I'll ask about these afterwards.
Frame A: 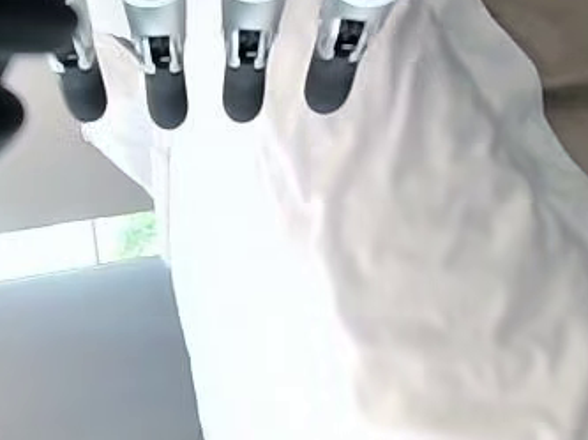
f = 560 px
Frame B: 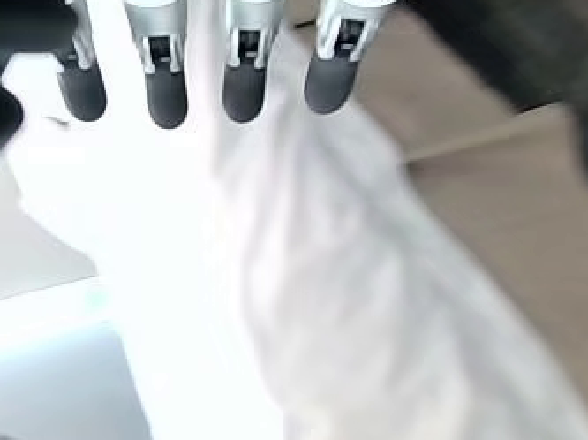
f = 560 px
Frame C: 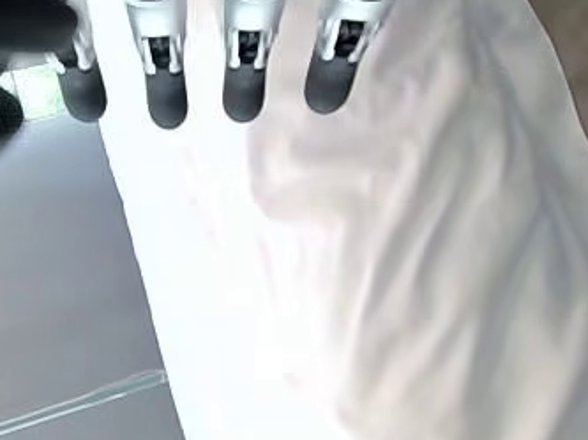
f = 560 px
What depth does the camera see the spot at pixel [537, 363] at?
About 347 mm.
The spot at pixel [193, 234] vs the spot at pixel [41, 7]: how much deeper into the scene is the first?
About 523 mm.
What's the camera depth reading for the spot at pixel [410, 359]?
About 355 mm.
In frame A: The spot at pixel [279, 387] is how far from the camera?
About 569 mm.
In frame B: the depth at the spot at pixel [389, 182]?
About 488 mm.
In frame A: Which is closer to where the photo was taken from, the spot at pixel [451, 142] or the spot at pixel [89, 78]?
The spot at pixel [89, 78].
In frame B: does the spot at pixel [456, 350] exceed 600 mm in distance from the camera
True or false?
False.
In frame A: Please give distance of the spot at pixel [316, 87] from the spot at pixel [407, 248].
About 240 mm.
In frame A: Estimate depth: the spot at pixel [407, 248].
About 402 mm.
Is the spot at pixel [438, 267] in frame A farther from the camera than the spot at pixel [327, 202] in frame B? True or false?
False.
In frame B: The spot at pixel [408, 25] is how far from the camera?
About 611 mm.
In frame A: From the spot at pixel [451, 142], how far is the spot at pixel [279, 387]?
About 293 mm.
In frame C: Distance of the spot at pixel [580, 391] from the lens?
About 348 mm.
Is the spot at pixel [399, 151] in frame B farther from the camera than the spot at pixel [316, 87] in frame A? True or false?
True.
